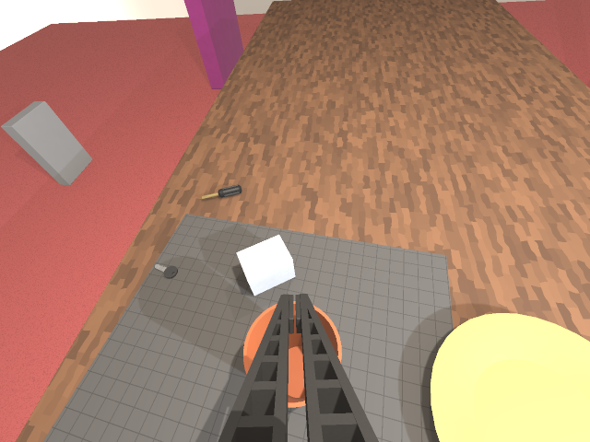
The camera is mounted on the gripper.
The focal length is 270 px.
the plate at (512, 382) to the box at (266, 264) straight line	11.8 inches
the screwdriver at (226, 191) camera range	19.4 inches
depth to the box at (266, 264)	13.9 inches
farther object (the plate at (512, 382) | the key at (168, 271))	The key
